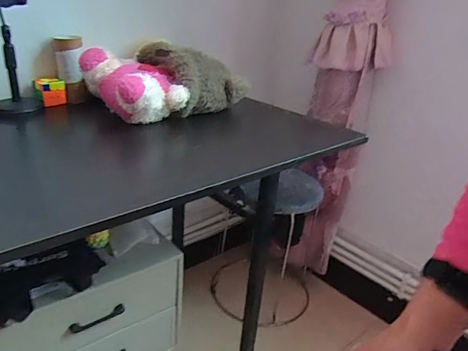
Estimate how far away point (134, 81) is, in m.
0.794
